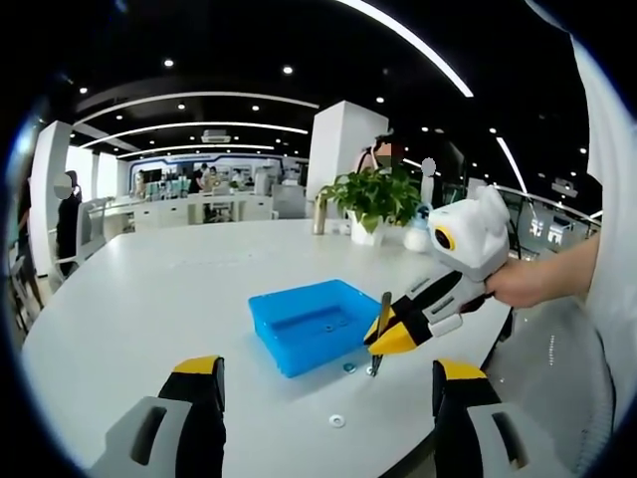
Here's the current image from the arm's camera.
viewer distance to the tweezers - 0.21 m
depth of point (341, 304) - 0.37 m
